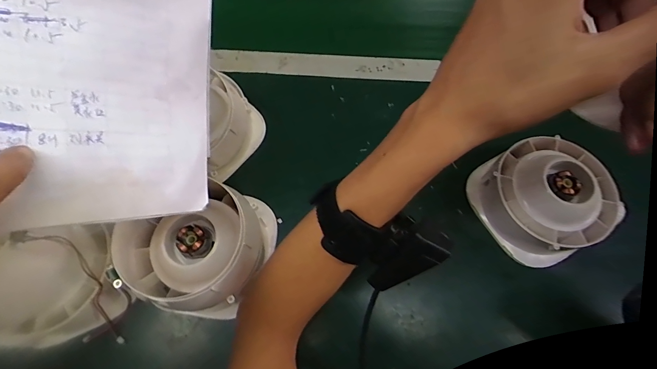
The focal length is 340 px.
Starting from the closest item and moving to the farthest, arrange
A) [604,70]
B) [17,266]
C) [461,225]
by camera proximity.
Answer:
1. [604,70]
2. [17,266]
3. [461,225]

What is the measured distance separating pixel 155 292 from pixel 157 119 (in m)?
0.193

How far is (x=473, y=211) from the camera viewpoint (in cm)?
40.4

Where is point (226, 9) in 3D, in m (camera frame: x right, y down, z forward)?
(-0.284, -0.491, 0.937)

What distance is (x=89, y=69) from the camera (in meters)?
0.204

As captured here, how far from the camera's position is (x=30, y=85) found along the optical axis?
0.618ft

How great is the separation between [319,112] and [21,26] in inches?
12.34

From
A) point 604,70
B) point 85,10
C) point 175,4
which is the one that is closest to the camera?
point 604,70

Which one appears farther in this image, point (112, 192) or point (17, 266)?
point (17, 266)

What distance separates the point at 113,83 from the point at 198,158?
0.070 metres

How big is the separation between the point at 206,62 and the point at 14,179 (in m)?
0.133

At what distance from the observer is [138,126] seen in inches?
8.75

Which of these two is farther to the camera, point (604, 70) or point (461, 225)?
point (461, 225)

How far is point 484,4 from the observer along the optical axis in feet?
0.539

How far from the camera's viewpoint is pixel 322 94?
1.512ft

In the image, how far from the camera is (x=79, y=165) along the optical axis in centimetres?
20.3

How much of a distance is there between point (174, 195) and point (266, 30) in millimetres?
850

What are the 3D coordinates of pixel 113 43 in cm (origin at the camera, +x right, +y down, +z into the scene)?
(-13.4, -8.8, 20.8)

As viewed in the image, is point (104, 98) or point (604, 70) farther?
point (104, 98)

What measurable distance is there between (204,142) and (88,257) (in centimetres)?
19.3

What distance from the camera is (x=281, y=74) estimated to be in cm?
47.2

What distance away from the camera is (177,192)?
0.782 ft

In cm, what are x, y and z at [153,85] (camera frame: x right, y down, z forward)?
(-11.8, -6.7, 22.6)
